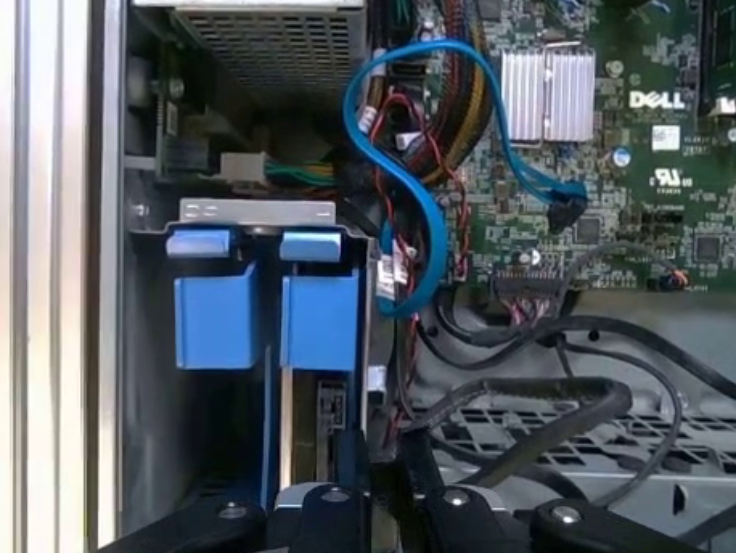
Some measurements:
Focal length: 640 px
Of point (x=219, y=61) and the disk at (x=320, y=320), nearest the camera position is the disk at (x=320, y=320).
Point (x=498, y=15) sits 305 mm from the camera.
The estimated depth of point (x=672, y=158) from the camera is 314 mm.
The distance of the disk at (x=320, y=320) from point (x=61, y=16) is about 255 mm.
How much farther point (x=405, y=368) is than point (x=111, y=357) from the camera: 85 mm.
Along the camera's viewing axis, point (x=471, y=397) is 319 mm out.
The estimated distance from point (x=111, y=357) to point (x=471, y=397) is 197 mm.
